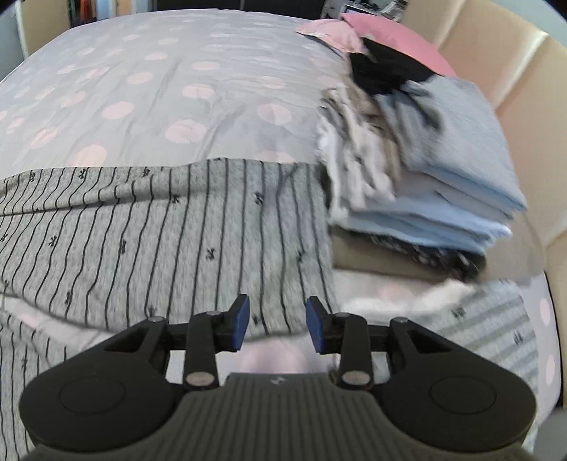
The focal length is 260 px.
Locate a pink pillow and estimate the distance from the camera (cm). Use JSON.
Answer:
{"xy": [400, 38], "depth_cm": 57.3}

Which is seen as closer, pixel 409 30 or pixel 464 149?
pixel 464 149

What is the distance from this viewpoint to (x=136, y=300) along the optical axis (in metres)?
0.261

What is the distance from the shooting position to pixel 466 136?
0.647 ft

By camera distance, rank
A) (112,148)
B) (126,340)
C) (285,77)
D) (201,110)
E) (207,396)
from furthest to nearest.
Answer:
(285,77), (201,110), (112,148), (126,340), (207,396)

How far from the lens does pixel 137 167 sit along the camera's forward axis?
1.152 feet

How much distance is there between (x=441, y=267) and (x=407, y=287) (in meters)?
0.058

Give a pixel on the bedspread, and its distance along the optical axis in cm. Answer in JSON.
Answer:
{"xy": [141, 88], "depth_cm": 45.8}

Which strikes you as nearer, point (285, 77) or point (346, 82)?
point (346, 82)

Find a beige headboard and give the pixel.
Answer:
(513, 71)

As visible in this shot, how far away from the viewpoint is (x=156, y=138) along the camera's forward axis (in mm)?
387

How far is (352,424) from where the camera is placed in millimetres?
40

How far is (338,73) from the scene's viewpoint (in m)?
0.646

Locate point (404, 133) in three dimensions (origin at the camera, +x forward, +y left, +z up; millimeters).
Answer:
(208, -115, 93)

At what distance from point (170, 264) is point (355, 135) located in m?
0.258

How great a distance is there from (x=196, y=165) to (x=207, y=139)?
0.214 feet

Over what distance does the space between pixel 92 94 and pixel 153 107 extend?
0.675 ft

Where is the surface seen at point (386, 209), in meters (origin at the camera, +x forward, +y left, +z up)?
(0.250, -0.109, 0.027)

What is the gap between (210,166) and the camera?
0.374 m

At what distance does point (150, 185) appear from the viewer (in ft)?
1.101
